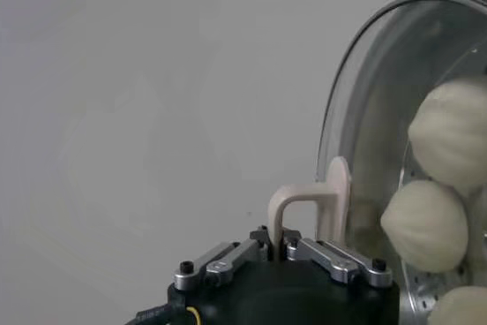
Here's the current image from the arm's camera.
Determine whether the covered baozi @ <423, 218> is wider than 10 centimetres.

no

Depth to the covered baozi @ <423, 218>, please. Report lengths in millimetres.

229

